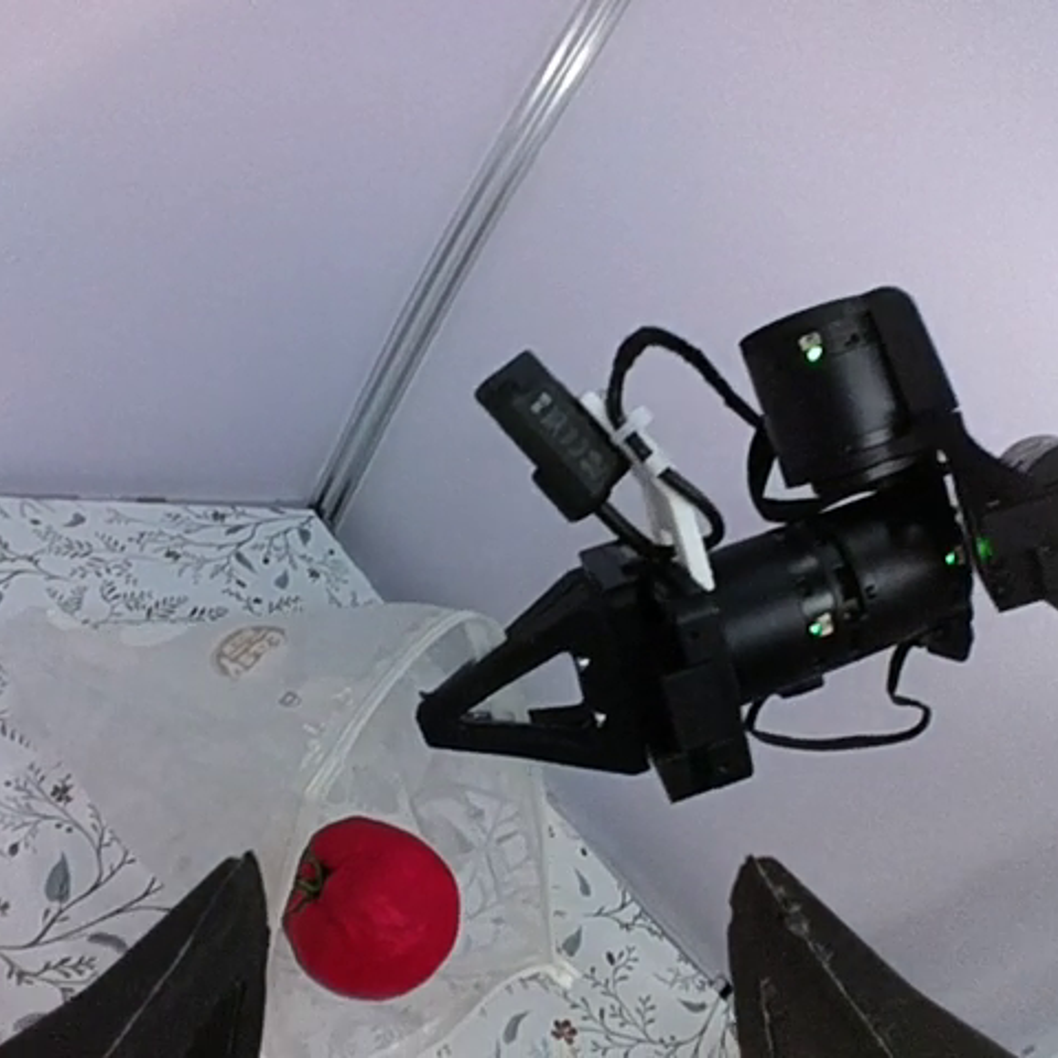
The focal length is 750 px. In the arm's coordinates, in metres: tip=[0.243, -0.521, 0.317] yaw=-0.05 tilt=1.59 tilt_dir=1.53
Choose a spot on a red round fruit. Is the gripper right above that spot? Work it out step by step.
Red round fruit: pixel (371, 907)
Going straight down, the gripper lands: below the picture
Error right in the picture ≈ 0.037 m
Error up in the picture ≈ 0.111 m
Picture right, in the arm's axes = (cos(yaw), sin(yaw)) = (cos(-0.05), sin(-0.05)) = (0.999, -0.050)
Picture up, in the arm's axes = (-sin(yaw), cos(yaw)) = (0.050, 0.999)
Move = error right · picture right + error up · picture up = 0.037 · (0.999, -0.050) + 0.111 · (0.050, 0.999) = (0.043, 0.109) m
Target = tip + move = (0.243, -0.521) + (0.043, 0.109) = (0.286, -0.412) m
Distance to move = √(0.043² + 0.109²) = 0.117 m
Lined up (within 0.02 m)? 0.117 ≥ 0.02, so no
